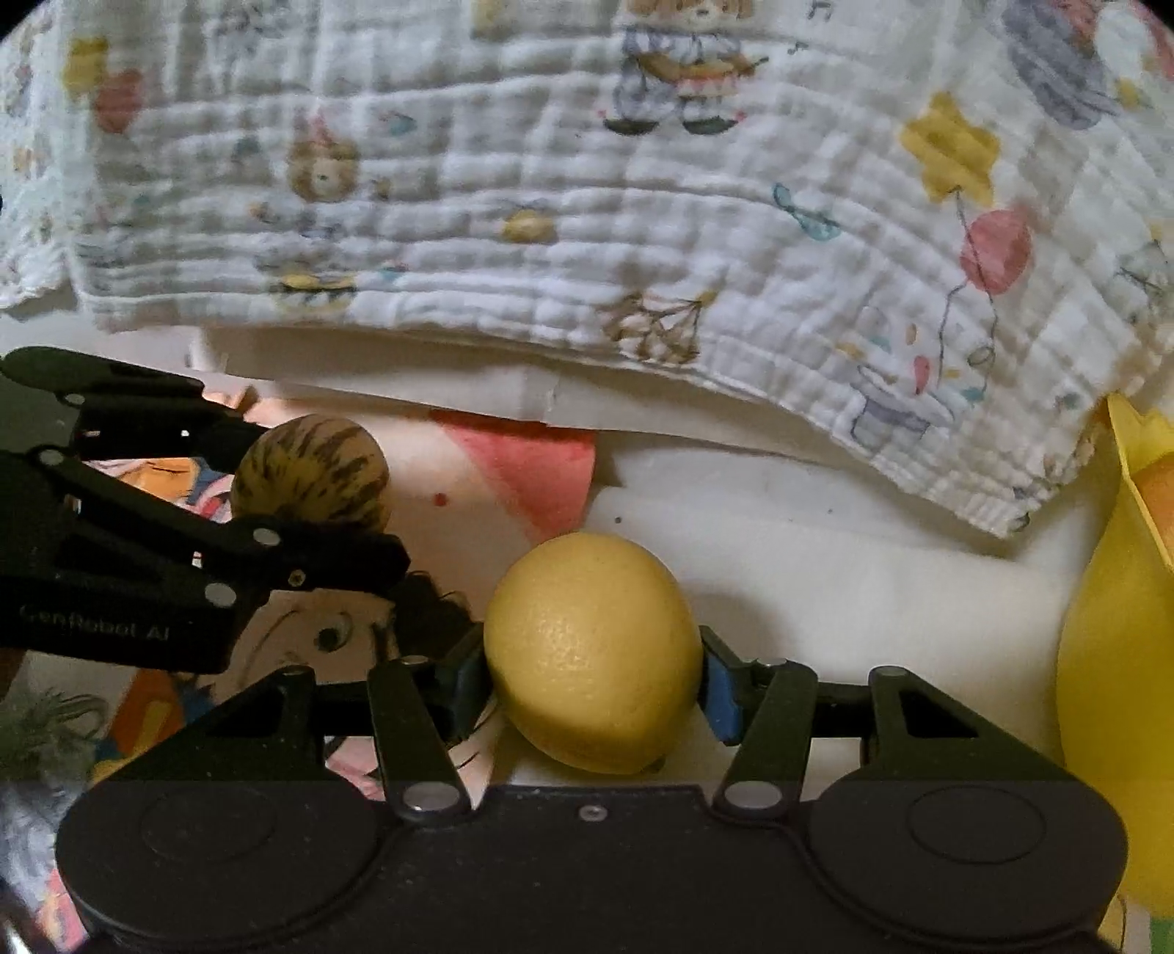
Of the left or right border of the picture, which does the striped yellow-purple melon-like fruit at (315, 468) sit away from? right
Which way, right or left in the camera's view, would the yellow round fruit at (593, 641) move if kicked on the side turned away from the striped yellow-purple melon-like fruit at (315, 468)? left
